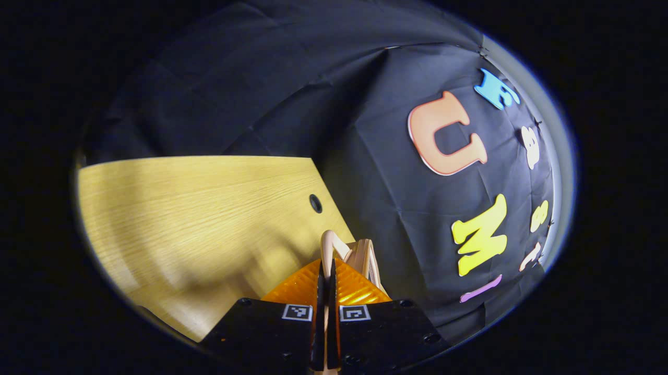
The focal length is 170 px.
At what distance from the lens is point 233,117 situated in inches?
15.84

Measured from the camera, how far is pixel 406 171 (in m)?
0.458

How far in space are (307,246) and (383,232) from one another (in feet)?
1.045

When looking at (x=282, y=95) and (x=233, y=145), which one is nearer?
(x=282, y=95)

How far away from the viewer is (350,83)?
0.415 metres

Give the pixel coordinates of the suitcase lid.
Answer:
(360, 255)

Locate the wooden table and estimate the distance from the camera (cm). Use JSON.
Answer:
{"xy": [198, 208], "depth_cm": 12.4}

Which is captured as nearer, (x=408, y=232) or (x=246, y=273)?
(x=246, y=273)

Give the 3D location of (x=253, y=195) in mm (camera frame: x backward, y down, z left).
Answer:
(-215, 9, 112)

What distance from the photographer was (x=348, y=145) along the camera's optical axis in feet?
1.559

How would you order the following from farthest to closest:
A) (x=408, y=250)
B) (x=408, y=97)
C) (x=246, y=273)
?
(x=408, y=250) → (x=408, y=97) → (x=246, y=273)

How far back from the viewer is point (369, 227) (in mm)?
518

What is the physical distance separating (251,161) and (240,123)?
1.051 ft

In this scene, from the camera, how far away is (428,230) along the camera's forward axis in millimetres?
471

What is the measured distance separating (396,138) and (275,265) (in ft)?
1.534

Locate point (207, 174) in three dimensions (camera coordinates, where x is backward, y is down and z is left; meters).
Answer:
(-0.151, -0.020, 0.144)

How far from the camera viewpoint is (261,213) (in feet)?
0.695

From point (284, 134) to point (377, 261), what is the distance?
612 mm

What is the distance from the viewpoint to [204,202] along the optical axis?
0.135 metres
